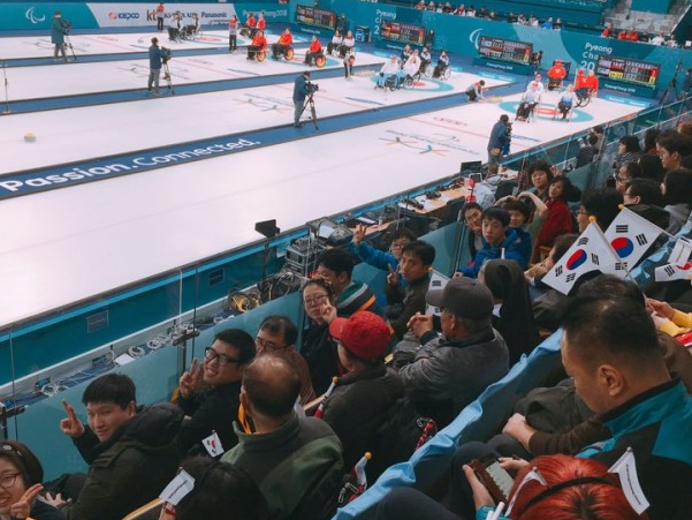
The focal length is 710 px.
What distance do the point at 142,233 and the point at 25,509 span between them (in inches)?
262

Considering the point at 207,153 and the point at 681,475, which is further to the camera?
the point at 207,153

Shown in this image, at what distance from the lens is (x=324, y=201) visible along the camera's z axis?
10954 millimetres

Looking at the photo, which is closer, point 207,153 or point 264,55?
point 207,153

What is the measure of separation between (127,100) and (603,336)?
48.8 feet

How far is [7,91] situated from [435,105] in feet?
34.2

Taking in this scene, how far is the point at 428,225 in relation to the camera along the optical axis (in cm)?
744

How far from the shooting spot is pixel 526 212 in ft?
20.1

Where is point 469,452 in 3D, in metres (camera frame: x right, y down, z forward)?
(0.48, 0.74, 2.73)

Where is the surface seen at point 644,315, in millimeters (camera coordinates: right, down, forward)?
(960, 179, 2311)

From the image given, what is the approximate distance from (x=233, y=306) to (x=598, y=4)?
91.0 feet

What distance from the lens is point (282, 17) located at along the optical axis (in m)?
31.2

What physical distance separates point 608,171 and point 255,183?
5366 millimetres

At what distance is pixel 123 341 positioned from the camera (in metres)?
4.59

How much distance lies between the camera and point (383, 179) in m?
12.4

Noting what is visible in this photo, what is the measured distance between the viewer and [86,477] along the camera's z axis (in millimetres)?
3037

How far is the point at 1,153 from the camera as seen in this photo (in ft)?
37.2

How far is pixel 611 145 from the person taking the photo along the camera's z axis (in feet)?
35.1

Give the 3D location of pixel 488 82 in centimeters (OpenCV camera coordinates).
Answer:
(458, -569, 2320)

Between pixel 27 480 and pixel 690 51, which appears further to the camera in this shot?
pixel 690 51

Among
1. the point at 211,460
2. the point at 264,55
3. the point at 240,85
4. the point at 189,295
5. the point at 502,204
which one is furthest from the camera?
the point at 264,55

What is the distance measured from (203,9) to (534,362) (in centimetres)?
2742

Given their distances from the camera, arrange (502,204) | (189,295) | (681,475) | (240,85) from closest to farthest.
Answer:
(681,475) < (189,295) < (502,204) < (240,85)
